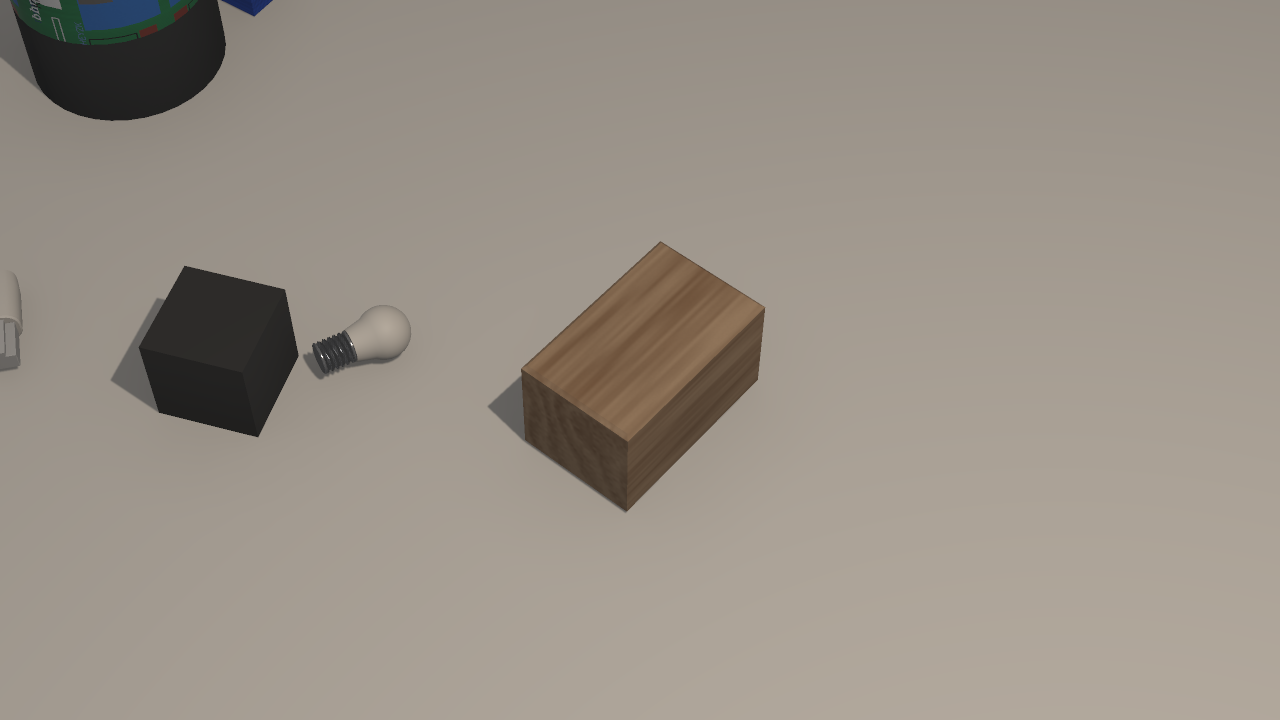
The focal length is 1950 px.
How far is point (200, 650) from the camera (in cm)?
61.5
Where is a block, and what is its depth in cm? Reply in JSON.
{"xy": [642, 374], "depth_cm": 62.9}
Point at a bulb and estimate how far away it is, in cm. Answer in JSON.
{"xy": [366, 339], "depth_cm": 67.2}
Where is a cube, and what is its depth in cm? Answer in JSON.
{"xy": [220, 351], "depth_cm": 64.1}
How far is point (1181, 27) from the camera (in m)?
0.795
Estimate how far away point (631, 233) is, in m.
0.723
